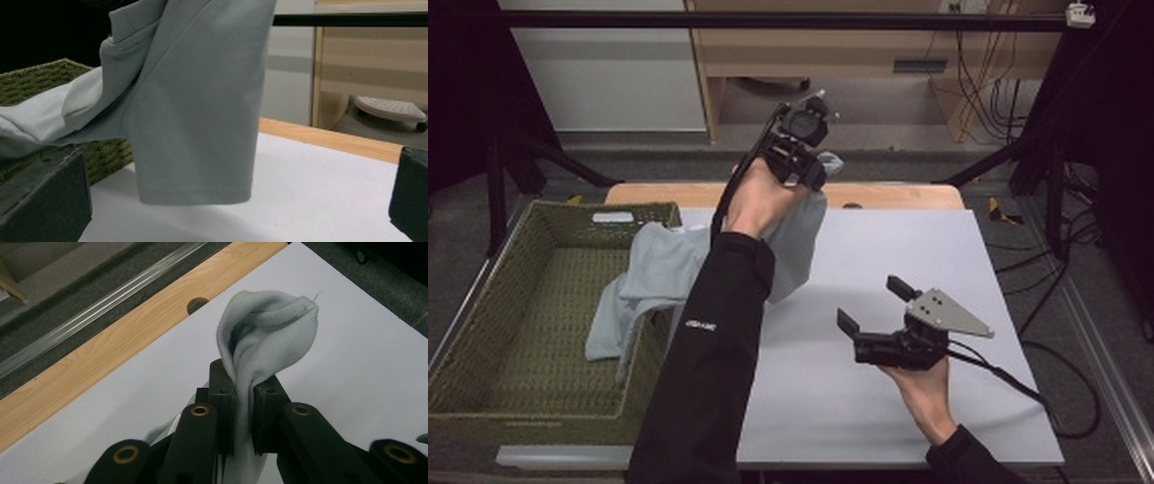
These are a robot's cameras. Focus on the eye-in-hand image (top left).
camera range to the garment seen at (195,86)	227mm.
the spot at (185,7) camera range	211mm.
the spot at (411,143) camera distance	1583mm.
line length the spot at (80,241) to the garment seen at (195,86)	204mm.
the spot at (420,232) vs the spot at (91,235) closest	The spot at (420,232).
the spot at (313,194) depth from viewpoint	345mm.
